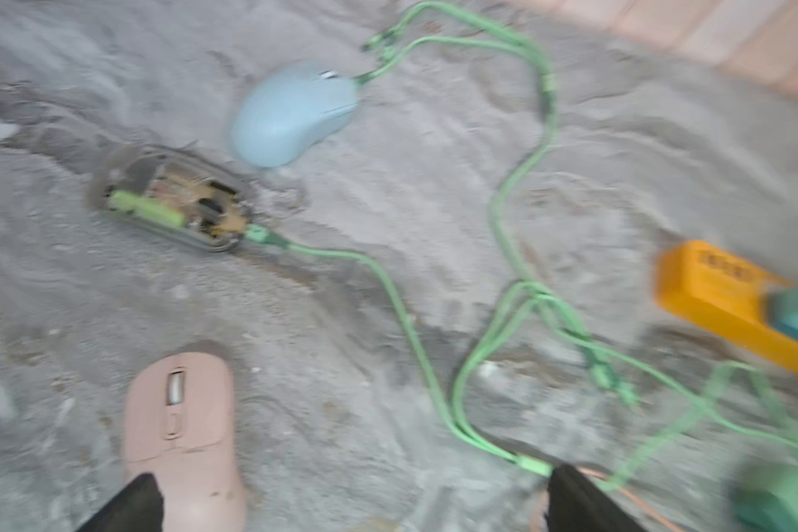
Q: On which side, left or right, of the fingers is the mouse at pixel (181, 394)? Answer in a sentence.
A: Horizontally, the mouse at pixel (181, 394) is offset from the gripper to the left.
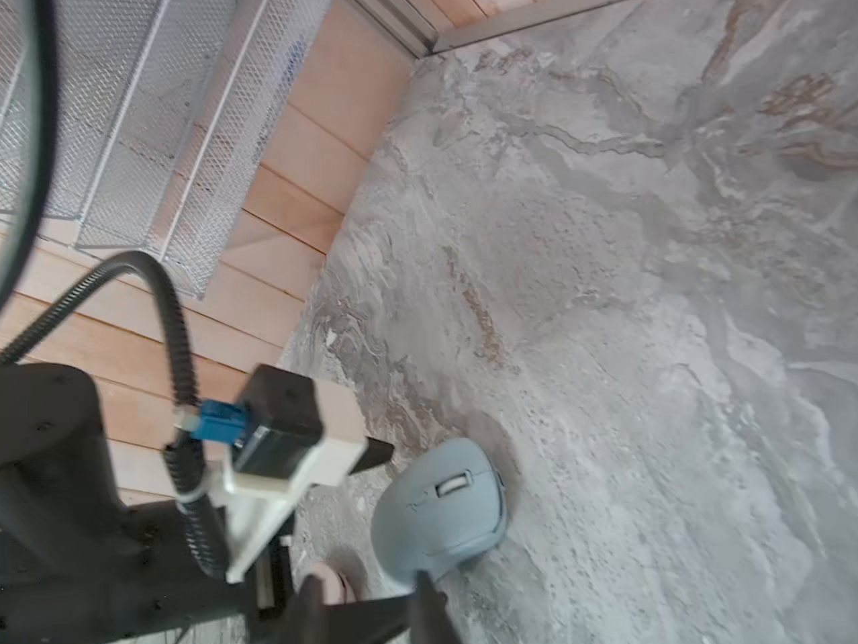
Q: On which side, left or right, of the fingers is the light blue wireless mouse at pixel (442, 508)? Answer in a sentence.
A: Horizontally, the light blue wireless mouse at pixel (442, 508) is offset from the gripper to the right.
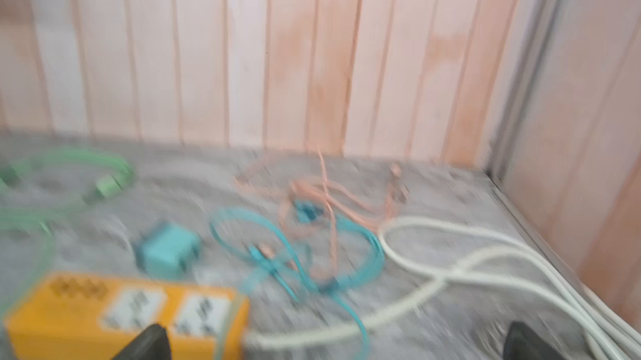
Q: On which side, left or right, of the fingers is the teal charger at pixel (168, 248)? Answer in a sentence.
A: Horizontally, the teal charger at pixel (168, 248) is offset from the gripper to the left.
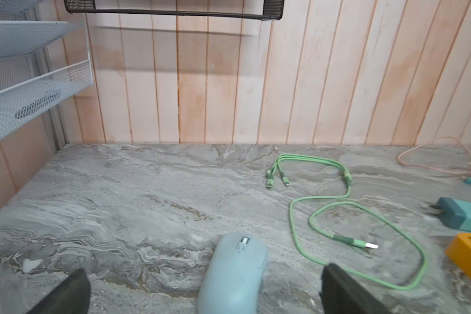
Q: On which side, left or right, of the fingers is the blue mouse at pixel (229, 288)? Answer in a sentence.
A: Horizontally, the blue mouse at pixel (229, 288) is offset from the gripper to the right.
